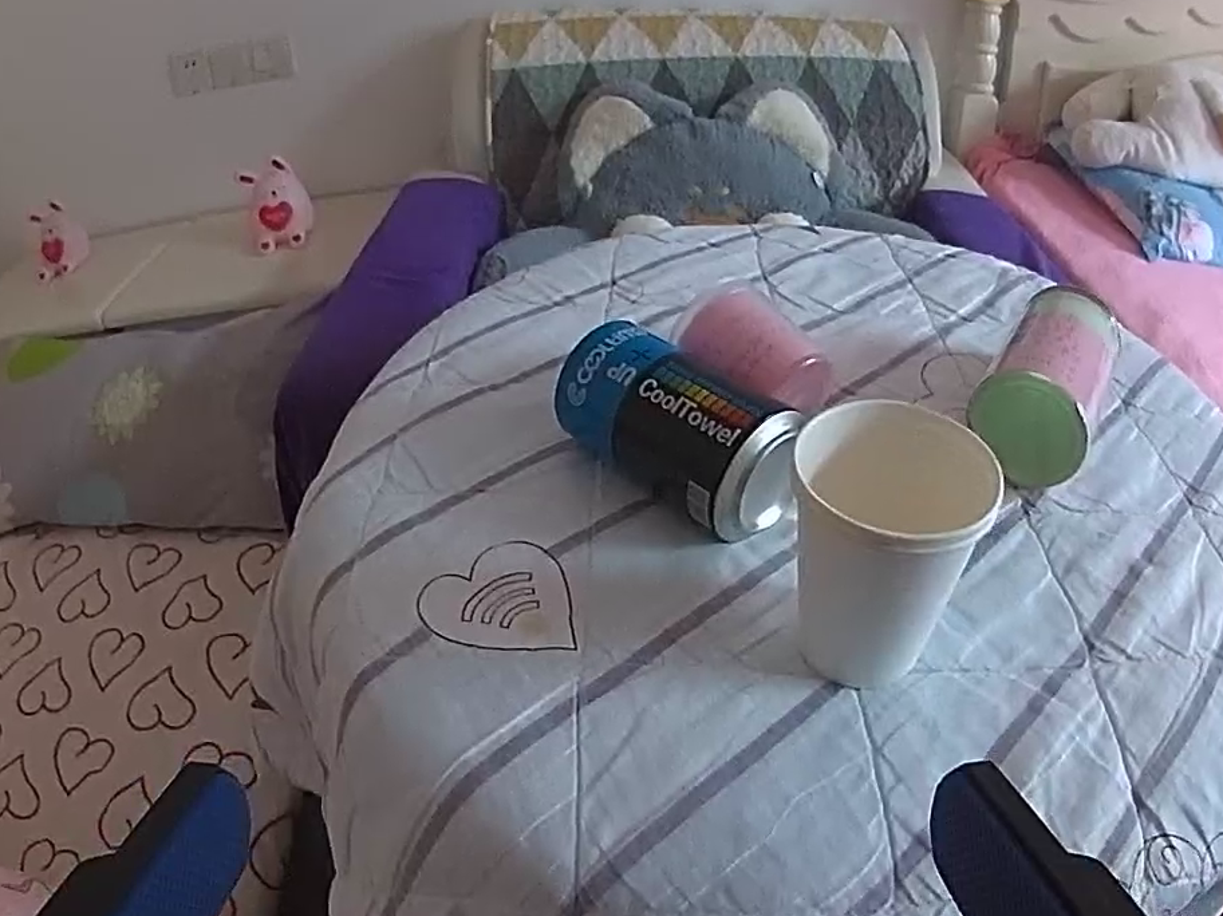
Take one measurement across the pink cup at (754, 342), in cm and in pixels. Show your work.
True size ~ 8.3 cm
Opposite edges: (690, 308), (833, 384)
Apparent size = sqrt((833 - 690)**2 + (384 - 308)**2) = 162 px
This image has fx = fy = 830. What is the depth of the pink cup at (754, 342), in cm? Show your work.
Depth = focal length * true size / apparent size = 830 * 8.3 / 162 = 42.5 cm
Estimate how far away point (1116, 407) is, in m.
0.434
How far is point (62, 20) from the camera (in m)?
1.136
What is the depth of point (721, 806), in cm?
27.1
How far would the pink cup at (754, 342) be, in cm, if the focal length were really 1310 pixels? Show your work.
Depth = focal length * true size / apparent size = 1310 * 8.3 / 162 = 67.1 cm
